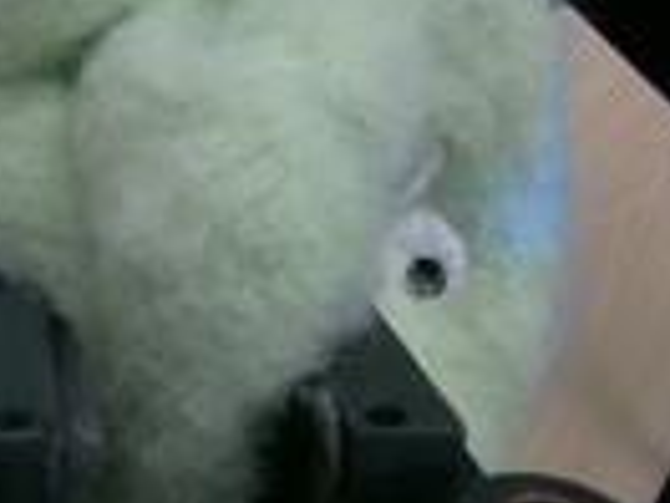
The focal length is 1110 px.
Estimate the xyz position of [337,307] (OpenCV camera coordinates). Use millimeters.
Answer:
(0, 4, 85)

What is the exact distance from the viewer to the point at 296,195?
8.0cm

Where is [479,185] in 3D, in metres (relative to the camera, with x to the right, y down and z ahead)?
(0.011, -0.006, 0.099)

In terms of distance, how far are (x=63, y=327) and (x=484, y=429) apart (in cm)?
3.7

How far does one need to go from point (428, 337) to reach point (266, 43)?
29 mm

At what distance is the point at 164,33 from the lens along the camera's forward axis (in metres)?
0.087

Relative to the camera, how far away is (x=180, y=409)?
84mm

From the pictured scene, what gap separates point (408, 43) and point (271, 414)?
0.031 m

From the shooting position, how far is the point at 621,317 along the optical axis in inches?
17.03

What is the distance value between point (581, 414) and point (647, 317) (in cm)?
6.9

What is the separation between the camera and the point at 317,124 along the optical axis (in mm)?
82

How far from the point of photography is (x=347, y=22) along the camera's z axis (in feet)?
0.291

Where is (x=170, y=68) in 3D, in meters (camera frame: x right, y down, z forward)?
(-0.013, -0.014, 0.083)

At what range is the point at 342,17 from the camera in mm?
89

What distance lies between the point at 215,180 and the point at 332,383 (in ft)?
0.055

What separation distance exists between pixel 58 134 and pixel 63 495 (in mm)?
29

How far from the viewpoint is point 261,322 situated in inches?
3.20

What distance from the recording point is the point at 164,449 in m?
0.086
